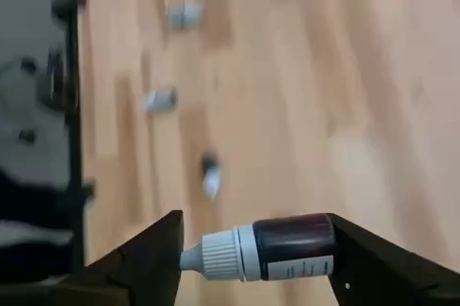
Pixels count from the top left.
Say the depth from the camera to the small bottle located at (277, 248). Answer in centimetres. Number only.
9
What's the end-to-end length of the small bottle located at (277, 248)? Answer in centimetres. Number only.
5
